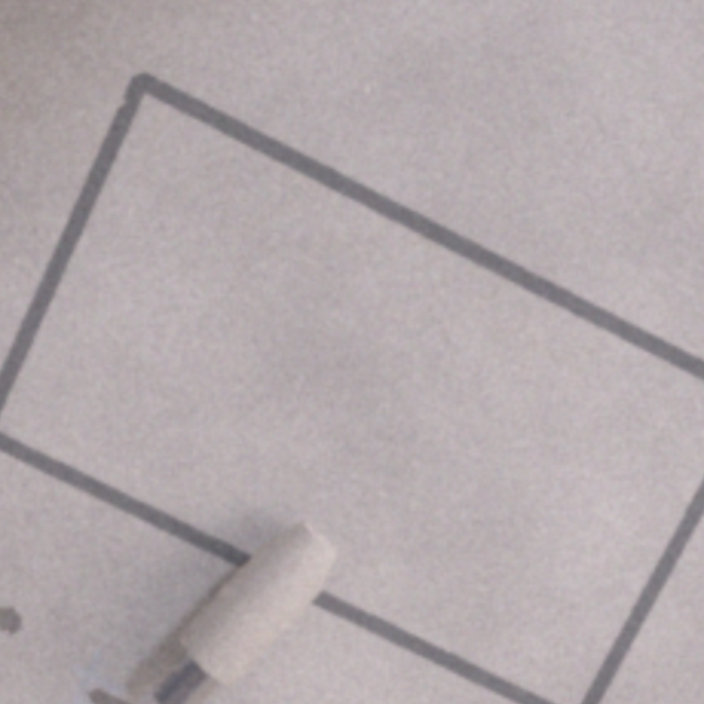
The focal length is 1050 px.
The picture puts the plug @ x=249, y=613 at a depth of 161 millimetres.
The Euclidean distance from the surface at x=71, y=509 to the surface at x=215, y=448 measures 26 millimetres.
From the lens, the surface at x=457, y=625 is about 174 millimetres away.
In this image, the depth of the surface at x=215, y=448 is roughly 175 millimetres.
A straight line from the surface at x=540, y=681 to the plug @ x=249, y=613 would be 52 millimetres long.
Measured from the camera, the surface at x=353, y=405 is 175 millimetres away.
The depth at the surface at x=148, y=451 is 175 millimetres.
